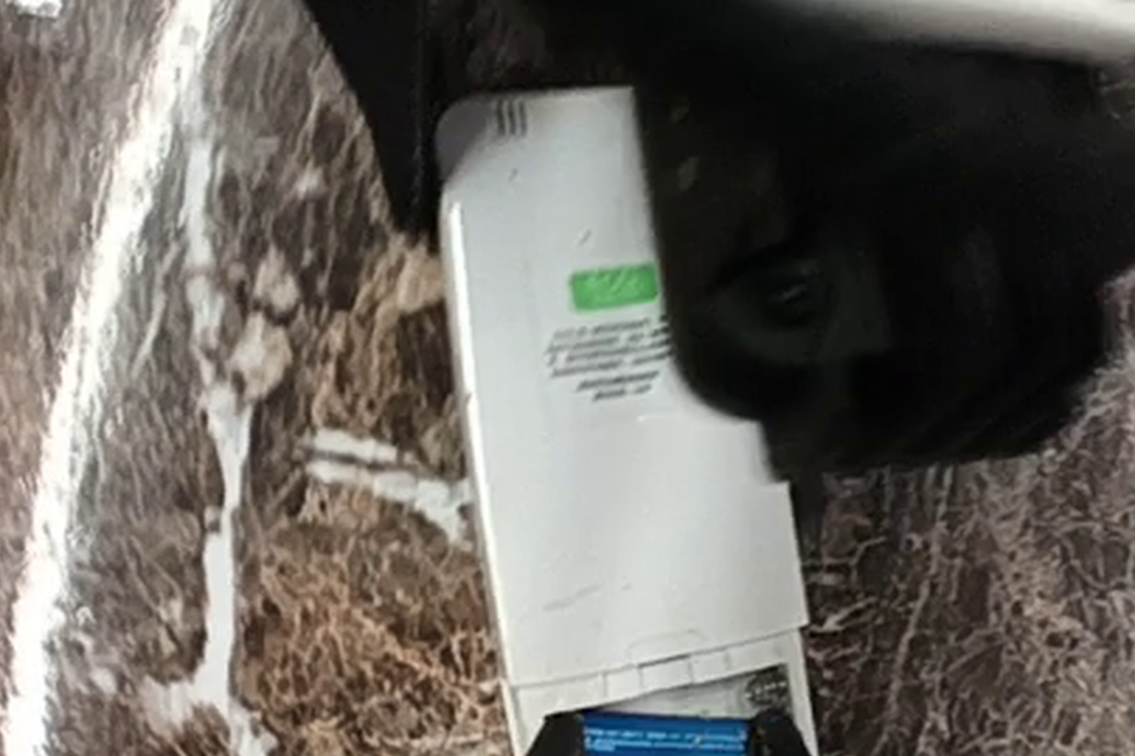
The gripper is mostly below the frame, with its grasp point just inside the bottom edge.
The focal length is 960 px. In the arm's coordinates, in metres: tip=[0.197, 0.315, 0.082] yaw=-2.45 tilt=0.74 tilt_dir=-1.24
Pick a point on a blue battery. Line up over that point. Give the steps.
Blue battery: at (622, 737)
Spot straight below the gripper: (557, 659)
Error right in the image ≈ 0.011 m
Error up in the image ≈ -0.015 m
Image right, in the arm's axes = (cos(yaw), sin(yaw)) = (cos(-2.45), sin(-2.45)) = (-0.770, -0.638)
Image up, in the arm's axes = (-sin(yaw), cos(yaw)) = (0.638, -0.770)
Move = error right × image right + error up × image up = 0.011 × (-0.770, -0.638) + (-0.015) × (0.638, -0.770) = (-0.018, 0.005) m
Goal = tip + move = (0.197, 0.315) + (-0.018, 0.005) = (0.179, 0.320) m
Length of the move = √((-0.018)² + 0.005²) = 0.019 m
Lined up already (within 0.02 m)? 0.019 < 0.02, so yes
